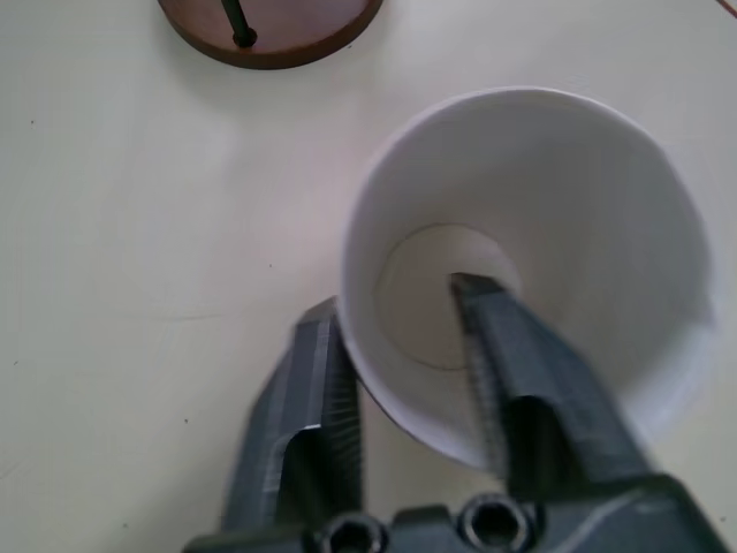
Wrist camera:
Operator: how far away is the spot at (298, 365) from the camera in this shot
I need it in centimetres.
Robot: 7.2 cm
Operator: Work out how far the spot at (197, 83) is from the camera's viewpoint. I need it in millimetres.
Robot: 172 mm
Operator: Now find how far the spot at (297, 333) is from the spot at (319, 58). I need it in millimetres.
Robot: 135 mm
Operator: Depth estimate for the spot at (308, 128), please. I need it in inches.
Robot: 6.7 in
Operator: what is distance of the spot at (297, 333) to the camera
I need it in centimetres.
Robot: 7.9 cm
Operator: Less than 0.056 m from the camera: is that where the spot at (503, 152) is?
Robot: no
